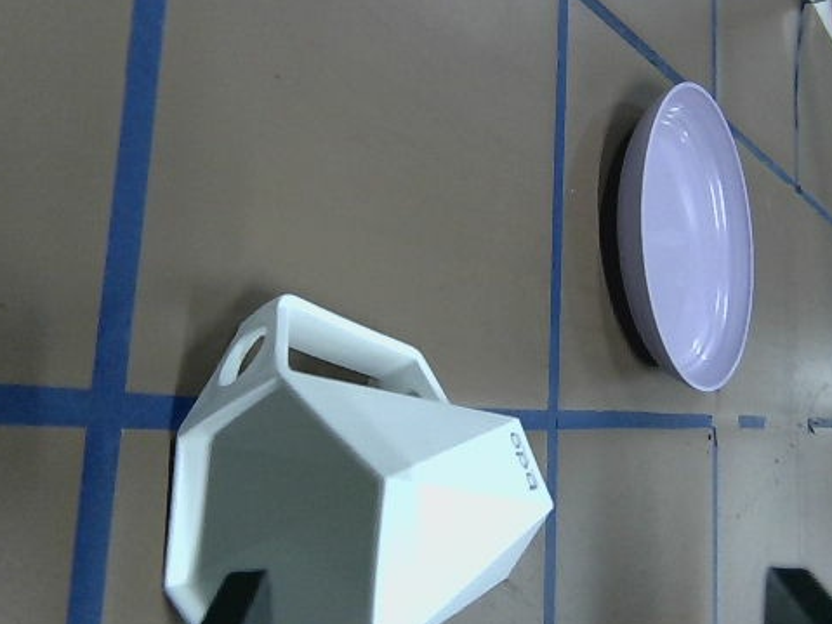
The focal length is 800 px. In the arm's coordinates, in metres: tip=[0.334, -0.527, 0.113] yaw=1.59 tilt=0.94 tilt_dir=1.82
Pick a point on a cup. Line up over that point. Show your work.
Cup: at (358, 550)
Where the gripper would land: (324, 540)
Offset right in the picture ≈ 0.003 m
Offset up in the picture ≈ -0.001 m
Picture right, in the arm's axes = (cos(yaw), sin(yaw)) = (cos(1.59), sin(1.59)) = (-0.019, 1.000)
Picture up, in the arm's axes = (-sin(yaw), cos(yaw)) = (-1.000, -0.019)
Move = offset right × picture right + offset up × picture up = 0.003 × (-0.019, 1.000) + (-0.001) × (-1.000, -0.019) = (0.001, 0.003) m
New position = tip + move = (0.334, -0.527) + (0.001, 0.003) = (0.335, -0.524) m
Length of the move = √(0.001² + 0.003²) = 0.003 m
Already lined up (within 0.02 m)? 0.003 < 0.02, so yes
